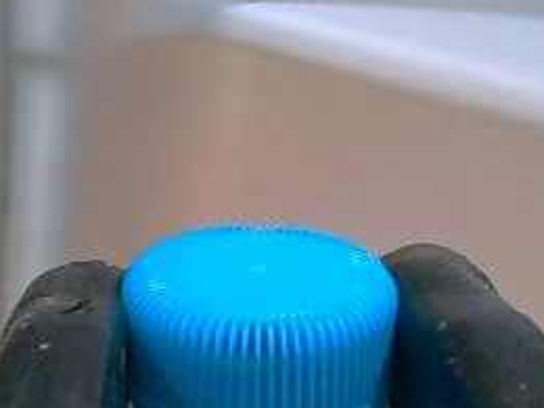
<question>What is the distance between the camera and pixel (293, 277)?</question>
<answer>8.7 cm</answer>
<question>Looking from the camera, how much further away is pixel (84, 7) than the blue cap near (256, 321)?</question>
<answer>16.7 cm</answer>
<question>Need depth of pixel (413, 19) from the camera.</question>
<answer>17.0 cm</answer>
